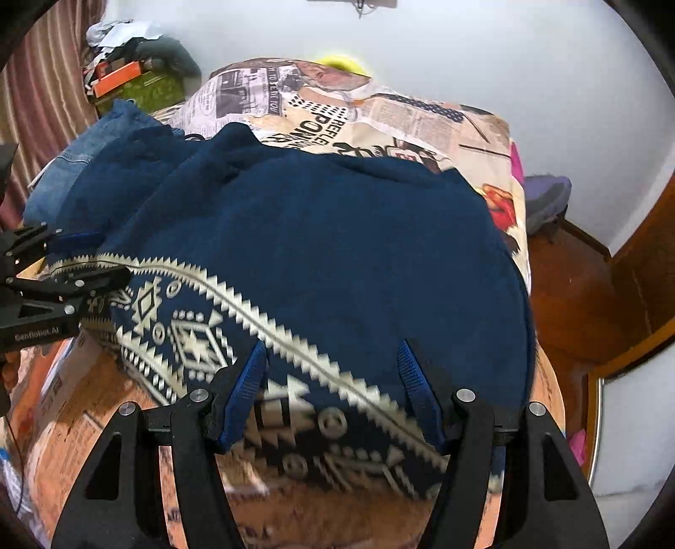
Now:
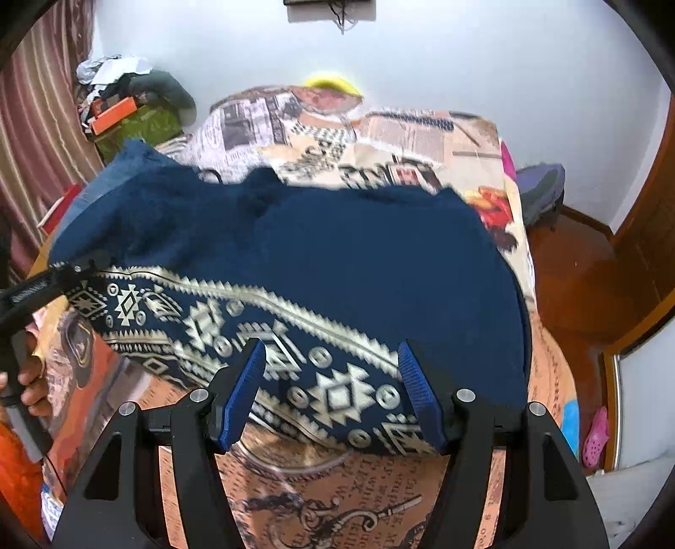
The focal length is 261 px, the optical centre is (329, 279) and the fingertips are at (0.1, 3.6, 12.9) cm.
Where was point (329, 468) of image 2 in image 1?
[265, 491]
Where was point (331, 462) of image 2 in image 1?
[270, 484]
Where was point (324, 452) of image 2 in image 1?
[258, 473]
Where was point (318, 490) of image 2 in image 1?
[250, 515]
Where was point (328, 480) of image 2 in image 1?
[262, 505]
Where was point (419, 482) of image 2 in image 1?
[372, 520]
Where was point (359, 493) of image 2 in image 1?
[298, 525]
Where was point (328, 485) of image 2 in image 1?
[263, 510]
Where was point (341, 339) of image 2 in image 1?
[282, 344]
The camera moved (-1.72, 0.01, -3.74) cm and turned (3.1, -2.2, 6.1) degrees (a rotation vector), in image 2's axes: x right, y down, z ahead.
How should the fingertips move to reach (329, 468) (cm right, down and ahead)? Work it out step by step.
Match in image 1: (265, 491)
Lens distortion: too large to triangulate
Depth by eye ≈ 13.1 cm
Right of the camera ≈ 0.0 cm
Down from the camera ≈ 11.7 cm
From the fingertips = (right, down, depth) - fingertips = (0.0, 11.7, 13.1) - (0.1, 3.6, 12.9) = (-0.1, 8.1, 0.2) cm
Between the fingers? no
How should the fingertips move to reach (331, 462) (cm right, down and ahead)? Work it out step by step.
Match in image 1: (270, 484)
Lens distortion: too large to triangulate
Depth by eye ≈ 13.4 cm
Right of the camera ≈ 0.2 cm
Down from the camera ≈ 11.4 cm
From the fingertips = (right, down, depth) - fingertips = (0.2, 11.4, 13.4) - (0.1, 3.6, 12.9) = (0.1, 7.8, 0.5) cm
Between the fingers? no
